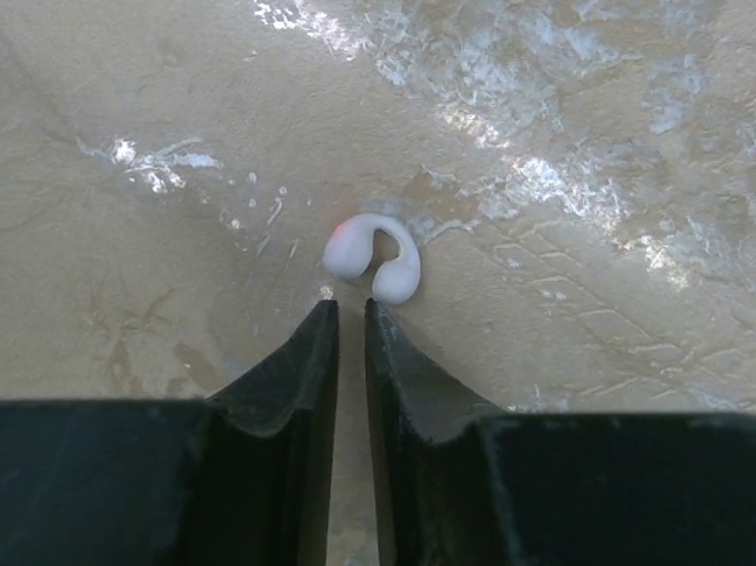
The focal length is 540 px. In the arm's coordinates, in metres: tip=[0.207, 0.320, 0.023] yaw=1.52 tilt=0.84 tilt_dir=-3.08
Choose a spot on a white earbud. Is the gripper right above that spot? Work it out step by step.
White earbud: pixel (348, 252)
Where the gripper would land: (354, 306)
Gap right in the image ≈ -0.001 m
Gap up in the image ≈ 0.017 m
Image right, in the arm's axes = (cos(yaw), sin(yaw)) = (cos(1.52), sin(1.52)) = (0.051, 0.999)
Image up, in the arm's axes = (-sin(yaw), cos(yaw)) = (-0.999, 0.051)
Move = gap right × image right + gap up × image up = -0.001 × (0.051, 0.999) + 0.017 × (-0.999, 0.051) = (-0.017, 0.000) m
Goal = tip + move = (0.207, 0.320) + (-0.017, 0.000) = (0.190, 0.320) m
Distance to move = √((-0.017)² + 0.000²) = 0.017 m
Lined up (within 0.02 m)? 0.017 < 0.02, so yes
